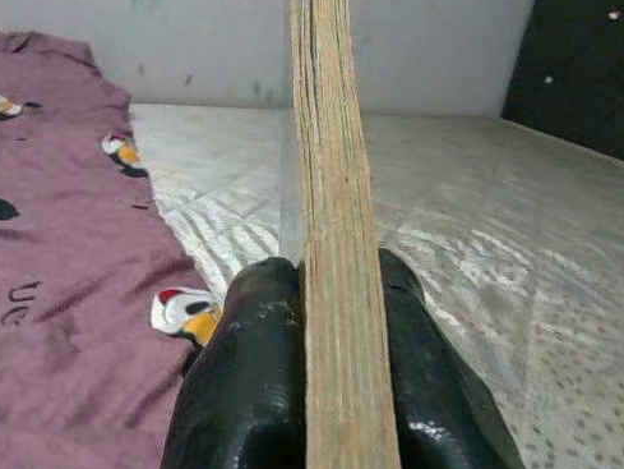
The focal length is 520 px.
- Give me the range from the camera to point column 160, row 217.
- About 65.8 centimetres.
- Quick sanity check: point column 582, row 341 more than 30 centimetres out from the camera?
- Yep.
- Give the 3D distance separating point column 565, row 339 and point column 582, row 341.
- About 1.7 centimetres.
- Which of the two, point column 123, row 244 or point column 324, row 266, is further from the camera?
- Point column 123, row 244.
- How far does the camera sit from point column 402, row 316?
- About 7.2 centimetres.
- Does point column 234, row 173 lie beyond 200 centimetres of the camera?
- Nope.
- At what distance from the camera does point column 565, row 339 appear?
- About 56.0 centimetres.
